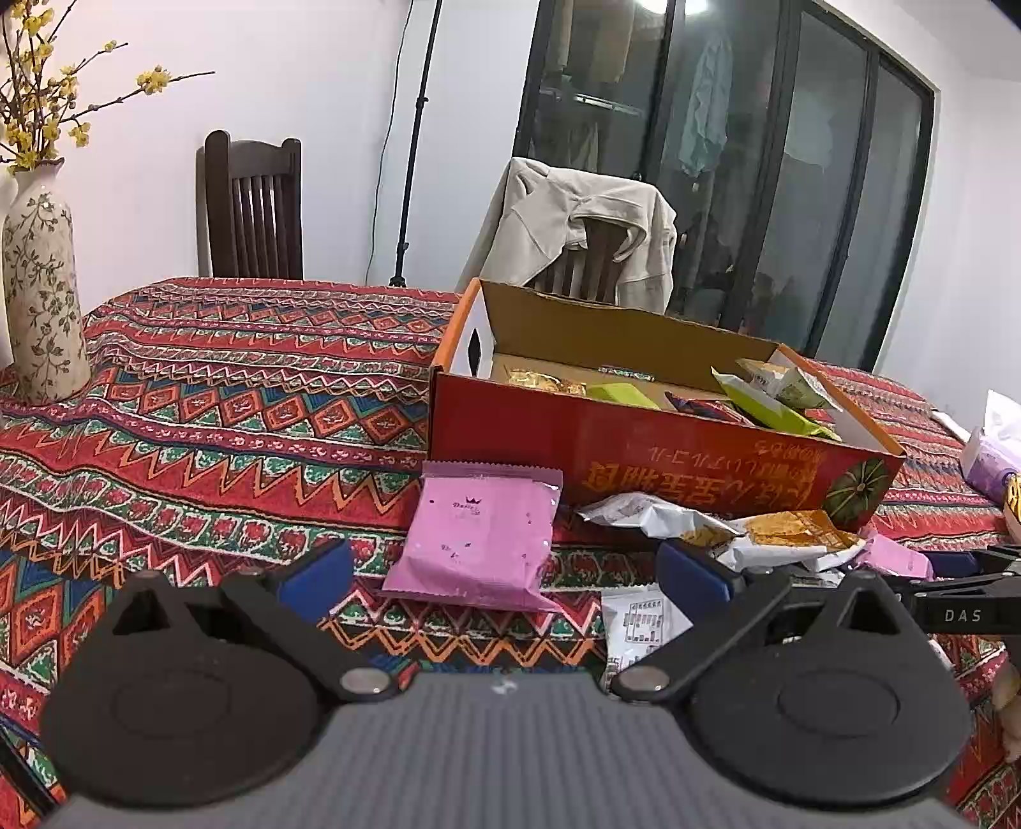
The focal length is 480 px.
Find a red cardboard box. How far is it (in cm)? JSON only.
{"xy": [735, 470], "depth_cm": 25.7}
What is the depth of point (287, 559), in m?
0.201
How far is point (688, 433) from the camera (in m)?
0.245
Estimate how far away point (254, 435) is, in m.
0.280
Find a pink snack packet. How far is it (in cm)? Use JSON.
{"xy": [480, 534], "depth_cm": 21.0}
